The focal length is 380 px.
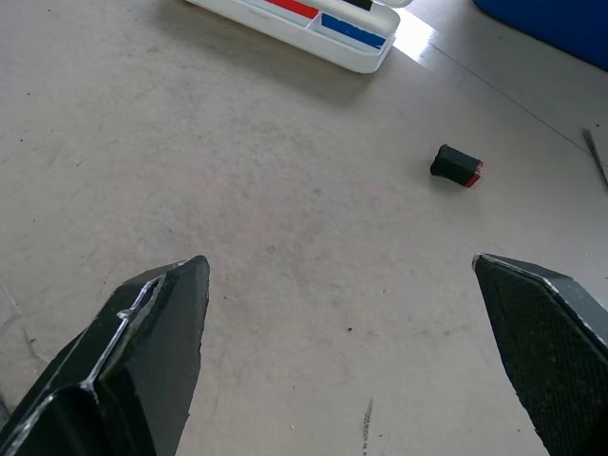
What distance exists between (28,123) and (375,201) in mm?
219

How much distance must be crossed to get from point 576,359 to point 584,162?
0.288 meters

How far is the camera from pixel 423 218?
229 mm

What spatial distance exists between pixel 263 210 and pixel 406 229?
0.280ft

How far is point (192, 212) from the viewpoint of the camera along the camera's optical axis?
21.1 centimetres

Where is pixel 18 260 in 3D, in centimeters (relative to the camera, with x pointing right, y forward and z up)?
(-14.0, 18.4, -1.6)

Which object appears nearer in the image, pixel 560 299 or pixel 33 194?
pixel 560 299

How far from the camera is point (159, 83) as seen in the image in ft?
0.843

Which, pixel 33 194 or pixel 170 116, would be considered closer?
pixel 33 194

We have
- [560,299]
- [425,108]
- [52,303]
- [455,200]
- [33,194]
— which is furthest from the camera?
[425,108]

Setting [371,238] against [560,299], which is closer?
[560,299]

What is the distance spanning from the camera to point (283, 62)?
11.04 inches

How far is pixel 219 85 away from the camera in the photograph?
0.260 meters

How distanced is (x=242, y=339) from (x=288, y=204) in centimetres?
8.2

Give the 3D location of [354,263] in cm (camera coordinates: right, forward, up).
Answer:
(3.0, 20.9, -1.9)

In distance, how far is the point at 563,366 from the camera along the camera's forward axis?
0.218ft

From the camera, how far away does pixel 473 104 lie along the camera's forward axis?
0.973 feet

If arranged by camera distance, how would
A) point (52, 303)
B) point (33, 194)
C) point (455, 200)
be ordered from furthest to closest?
point (455, 200)
point (33, 194)
point (52, 303)

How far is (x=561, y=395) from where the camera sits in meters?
0.067

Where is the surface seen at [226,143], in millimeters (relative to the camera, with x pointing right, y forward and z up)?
(-47, 238, 54)

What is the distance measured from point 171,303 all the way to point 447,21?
397mm

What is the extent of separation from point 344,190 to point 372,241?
0.038 m

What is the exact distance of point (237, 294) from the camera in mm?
192
